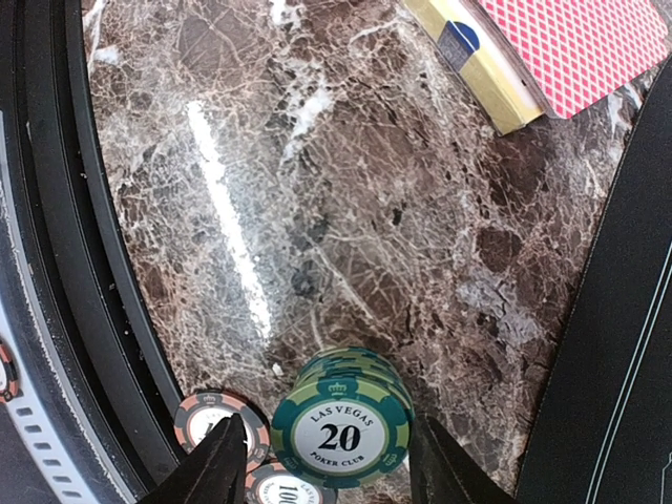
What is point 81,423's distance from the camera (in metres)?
0.129

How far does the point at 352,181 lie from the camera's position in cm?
11.5

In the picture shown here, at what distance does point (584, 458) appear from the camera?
0.118 m

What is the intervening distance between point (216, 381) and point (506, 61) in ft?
0.482

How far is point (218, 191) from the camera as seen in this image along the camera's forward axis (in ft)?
0.387

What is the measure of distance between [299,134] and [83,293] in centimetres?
10.7

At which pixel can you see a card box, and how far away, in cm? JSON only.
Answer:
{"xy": [478, 63], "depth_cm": 9.2}

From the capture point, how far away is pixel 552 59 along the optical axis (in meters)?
0.073

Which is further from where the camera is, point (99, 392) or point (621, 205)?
point (99, 392)

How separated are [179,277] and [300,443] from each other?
71 millimetres

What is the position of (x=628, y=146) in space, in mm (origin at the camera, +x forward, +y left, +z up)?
(104, -121, 42)

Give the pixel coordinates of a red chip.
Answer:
(213, 418)

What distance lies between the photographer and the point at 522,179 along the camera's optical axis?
111 millimetres

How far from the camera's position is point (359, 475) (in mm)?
92

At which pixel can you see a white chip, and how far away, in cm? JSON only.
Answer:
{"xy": [281, 489], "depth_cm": 12.5}

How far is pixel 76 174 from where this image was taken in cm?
12.2

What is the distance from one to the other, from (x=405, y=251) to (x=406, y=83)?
2.25 inches

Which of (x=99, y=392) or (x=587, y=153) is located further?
(x=99, y=392)

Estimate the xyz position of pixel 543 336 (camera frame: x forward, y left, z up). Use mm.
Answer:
(116, -81, -31)
